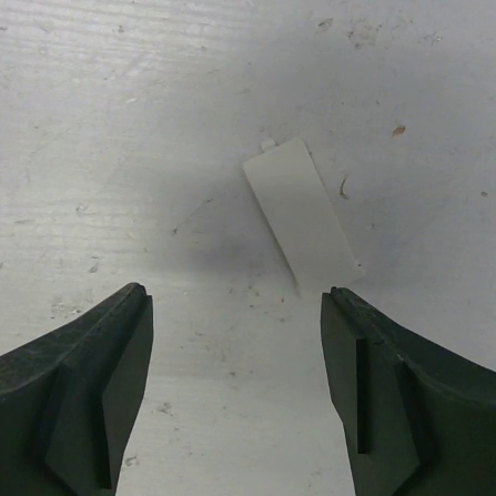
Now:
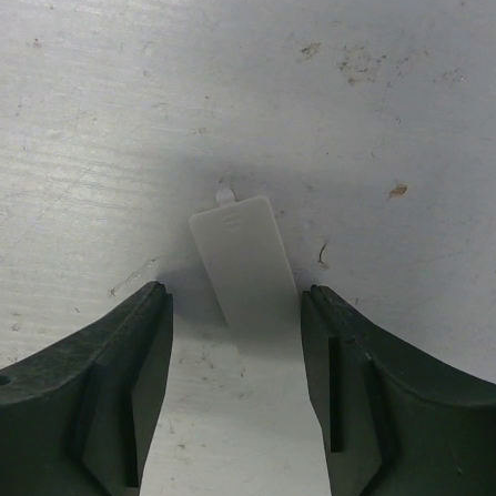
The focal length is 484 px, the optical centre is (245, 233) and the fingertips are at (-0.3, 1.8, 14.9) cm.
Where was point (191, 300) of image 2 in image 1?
[241, 233]
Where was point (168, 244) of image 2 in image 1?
[220, 186]
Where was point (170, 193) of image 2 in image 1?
[221, 142]
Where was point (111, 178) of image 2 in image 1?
[176, 133]
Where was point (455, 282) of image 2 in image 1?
[450, 204]
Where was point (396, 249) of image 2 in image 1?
[401, 179]
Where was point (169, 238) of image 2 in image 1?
[221, 180]
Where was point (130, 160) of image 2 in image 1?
[193, 117]
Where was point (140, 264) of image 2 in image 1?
[197, 205]
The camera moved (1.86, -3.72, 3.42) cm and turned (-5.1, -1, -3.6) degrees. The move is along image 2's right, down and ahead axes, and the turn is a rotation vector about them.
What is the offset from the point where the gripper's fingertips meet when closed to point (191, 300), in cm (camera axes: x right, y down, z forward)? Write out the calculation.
In image 1: (241, 233)
Lens distortion: small
With the camera's turn undone = (241, 233) rotated by (5.1, 1, 3.6) degrees = (251, 190)
Shift in y = 190 - 300 = -110 px
Pixels from centre = 190 - 233 = -43 px
Depth = (focal length · move down - pixels from centre · move ahead) / shift = (484 · (-3.72) - (-43) · 3.42) / (-110) = (-1800.48 - (-147.06)) / (-110) = -1653.42 / (-110) = 15.0 cm
Right of the camera = (x - centre x) · depth / focal length = (191 - 245) · 15.0 / 484 = -1.7 cm
Down from the camera = (y - centre y) · depth / focal length = (300 - 233) · 15.0 / 484 = 2.1 cm
From the fingertips = (right, down, depth) - fingertips = (-1.7, 2.1, 15.0) - (-0.3, 1.8, 14.9) = (-1.4, 0.3, 0.1) cm
Is that point where the fingertips would close? yes
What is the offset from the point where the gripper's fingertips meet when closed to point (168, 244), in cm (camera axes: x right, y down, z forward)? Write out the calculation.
In image 1: (220, 186)
Lens distortion: small
With the camera's turn undone = (220, 186) rotated by (5.1, 1, 3.6) degrees = (233, 141)
Shift in y = 141 - 244 = -103 px
Pixels from centre = 141 - 233 = -92 px
Depth = (focal length · move down - pixels from centre · move ahead) / shift = (484 · (-3.72) - (-92) · 3.42) / (-103) = (-1800.48 - (-314.64)) / (-103) = -1485.84 / (-103) = 14.4 cm
Right of the camera = (x - centre x) · depth / focal length = (168 - 245) · 14.4 / 484 = -2.3 cm
Down from the camera = (y - centre y) · depth / focal length = (244 - 233) · 14.4 / 484 = 0.3 cm
From the fingertips = (right, down, depth) - fingertips = (-2.3, 0.3, 14.4) - (-0.3, 1.8, 14.9) = (-2.0, -1.5, -0.5) cm
Is that point where the fingertips would close? maybe
